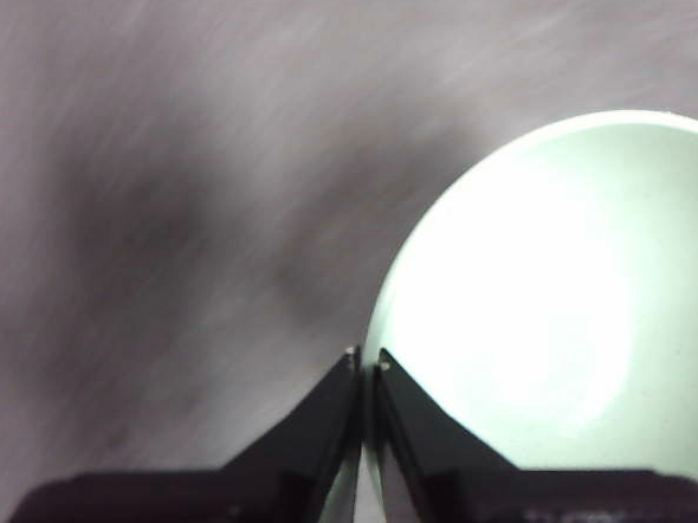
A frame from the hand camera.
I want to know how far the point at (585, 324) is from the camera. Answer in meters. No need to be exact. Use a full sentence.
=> The point at (585, 324) appears at a camera distance of 0.16 m.
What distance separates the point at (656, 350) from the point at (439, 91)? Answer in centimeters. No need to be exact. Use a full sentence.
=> In the real scene, the point at (656, 350) and the point at (439, 91) are separated by 22 cm, point to point.
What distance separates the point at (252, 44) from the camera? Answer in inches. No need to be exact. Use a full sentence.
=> The point at (252, 44) appears at a camera distance of 12 in.
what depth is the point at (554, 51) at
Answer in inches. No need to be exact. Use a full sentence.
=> The camera is separated from the point at (554, 51) by 14 in.
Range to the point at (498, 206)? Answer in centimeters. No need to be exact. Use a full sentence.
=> The camera is separated from the point at (498, 206) by 14 cm.
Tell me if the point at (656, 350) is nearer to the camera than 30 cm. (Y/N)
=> Y
